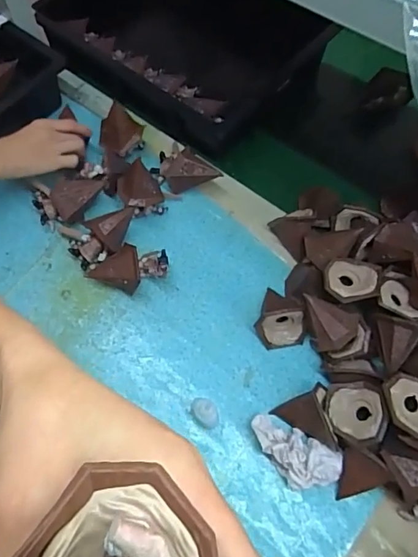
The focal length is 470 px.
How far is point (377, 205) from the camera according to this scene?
713mm

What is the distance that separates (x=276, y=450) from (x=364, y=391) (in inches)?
4.68

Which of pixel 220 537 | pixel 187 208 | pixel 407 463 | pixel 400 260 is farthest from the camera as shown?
pixel 187 208

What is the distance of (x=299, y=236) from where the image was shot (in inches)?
25.38

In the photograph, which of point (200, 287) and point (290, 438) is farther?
point (200, 287)

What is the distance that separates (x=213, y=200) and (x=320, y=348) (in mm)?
258

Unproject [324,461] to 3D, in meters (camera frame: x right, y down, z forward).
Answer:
(0.118, 0.190, 0.544)

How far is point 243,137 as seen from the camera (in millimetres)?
697

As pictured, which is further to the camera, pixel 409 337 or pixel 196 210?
pixel 196 210

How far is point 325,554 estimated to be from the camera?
541 millimetres

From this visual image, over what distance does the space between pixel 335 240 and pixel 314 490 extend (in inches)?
11.27

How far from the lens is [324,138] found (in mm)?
876

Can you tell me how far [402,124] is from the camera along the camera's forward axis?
0.822 meters

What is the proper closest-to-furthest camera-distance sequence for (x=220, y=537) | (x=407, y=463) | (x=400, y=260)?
(x=220, y=537)
(x=407, y=463)
(x=400, y=260)

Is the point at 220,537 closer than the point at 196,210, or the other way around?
the point at 220,537

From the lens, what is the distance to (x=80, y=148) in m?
0.614

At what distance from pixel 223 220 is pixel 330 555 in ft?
1.347

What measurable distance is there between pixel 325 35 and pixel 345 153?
22.4cm

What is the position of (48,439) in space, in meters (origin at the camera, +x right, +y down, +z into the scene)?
(-0.058, 0.057, 0.167)

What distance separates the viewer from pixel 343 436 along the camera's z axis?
0.539m

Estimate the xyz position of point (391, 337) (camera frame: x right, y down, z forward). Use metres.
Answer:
(0.199, 0.061, 0.566)

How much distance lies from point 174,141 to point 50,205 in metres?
0.227

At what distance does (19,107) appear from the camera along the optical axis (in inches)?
28.25
